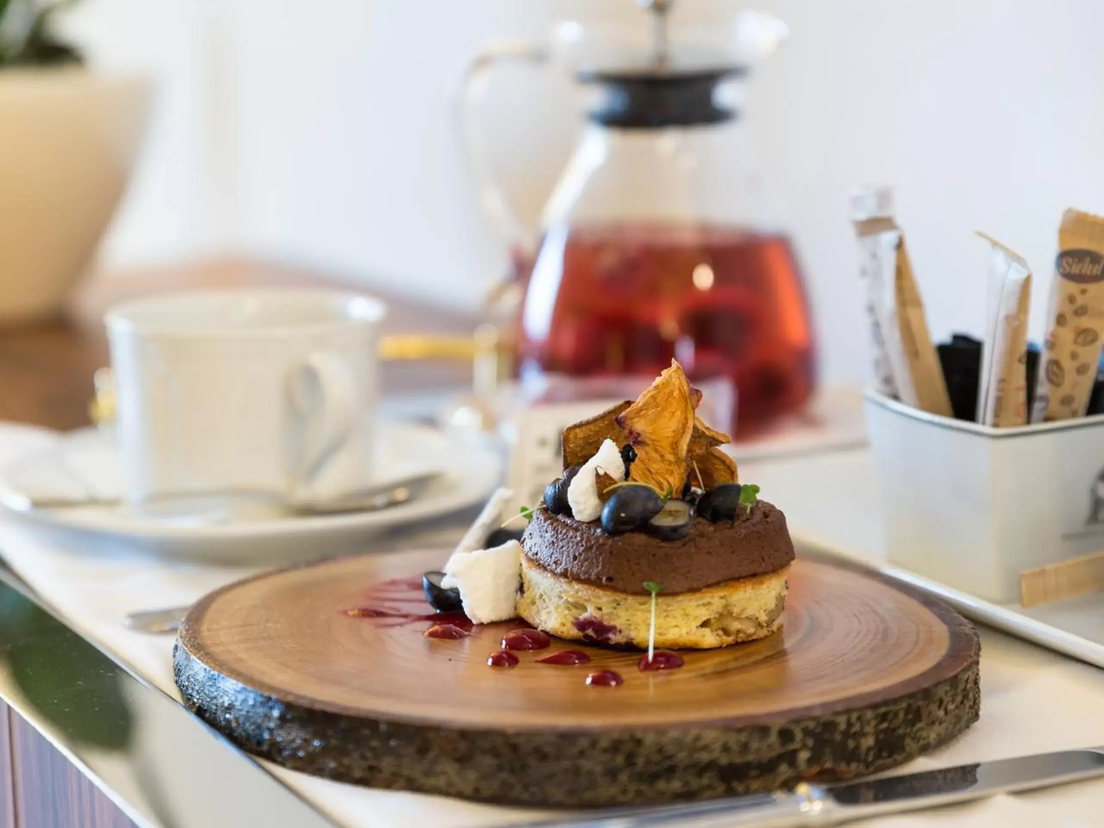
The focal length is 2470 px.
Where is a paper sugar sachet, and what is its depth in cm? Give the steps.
Location: (896, 308)
Edges: (868, 188), (922, 409)
Size in pixels = √((922 − 868)² + (409 − 188)²) = 228 px
True size ≈ 6.6 cm
Depth = focal length × true size / size in pixels = 2470 × 6.6 / 228 = 71.5 cm
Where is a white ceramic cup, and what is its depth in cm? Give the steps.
Location: (245, 391)
Edges: (118, 398), (375, 383)
Size in pixels = √((375 − 118)² + (398 − 383)²) = 257 px
True size ≈ 8.2 cm
Depth = focal length × true size / size in pixels = 2470 × 8.2 / 257 = 78.8 cm
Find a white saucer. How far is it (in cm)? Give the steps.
Location: (249, 514)
Edges: (8, 506), (499, 483)
Size in pixels = √((499 − 8)² + (506 − 483)²) = 492 px
True size ≈ 15.8 cm
Depth = focal length × true size / size in pixels = 2470 × 15.8 / 492 = 79.3 cm
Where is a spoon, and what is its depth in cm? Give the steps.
Location: (292, 502)
Edges: (23, 506), (440, 475)
Size in pixels = √((440 − 23)² + (506 − 475)²) = 418 px
True size ≈ 13.5 cm
Depth = focal length × true size / size in pixels = 2470 × 13.5 / 418 = 79.8 cm
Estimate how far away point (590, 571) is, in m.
0.642
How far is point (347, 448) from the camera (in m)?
0.794
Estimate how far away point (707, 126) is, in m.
0.902
